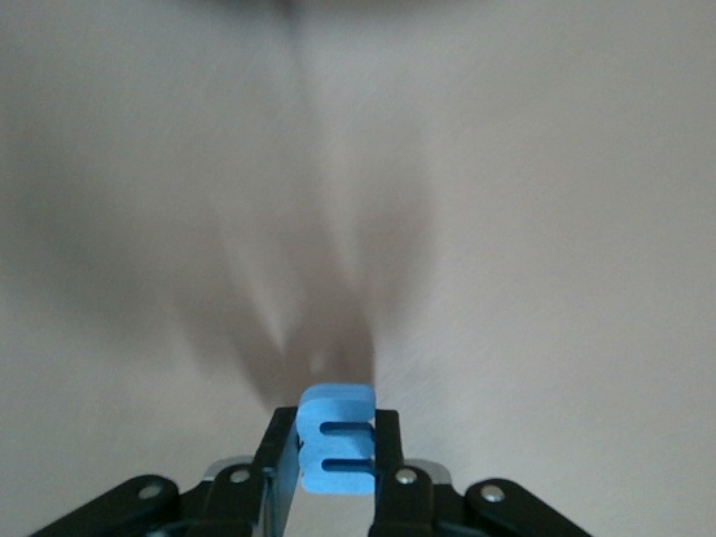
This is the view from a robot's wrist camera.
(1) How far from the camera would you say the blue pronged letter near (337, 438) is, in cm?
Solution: 14.3
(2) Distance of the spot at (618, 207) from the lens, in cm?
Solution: 16.9
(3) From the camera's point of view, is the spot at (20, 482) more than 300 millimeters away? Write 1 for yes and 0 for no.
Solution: 0
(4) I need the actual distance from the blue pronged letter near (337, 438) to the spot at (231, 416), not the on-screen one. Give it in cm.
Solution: 4.8
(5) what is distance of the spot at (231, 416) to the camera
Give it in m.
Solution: 0.173
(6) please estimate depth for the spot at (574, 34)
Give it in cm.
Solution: 15.3
